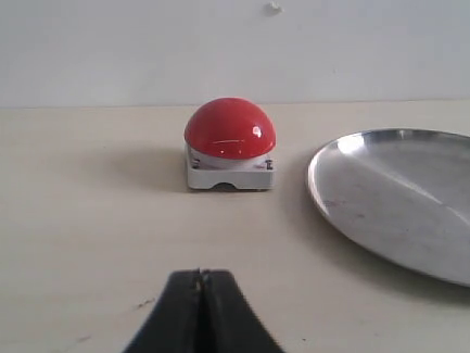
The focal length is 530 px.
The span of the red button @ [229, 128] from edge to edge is 8.8 cm.
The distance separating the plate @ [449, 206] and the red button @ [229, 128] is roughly 22.1 cm.
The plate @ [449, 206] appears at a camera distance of 51.0 cm.
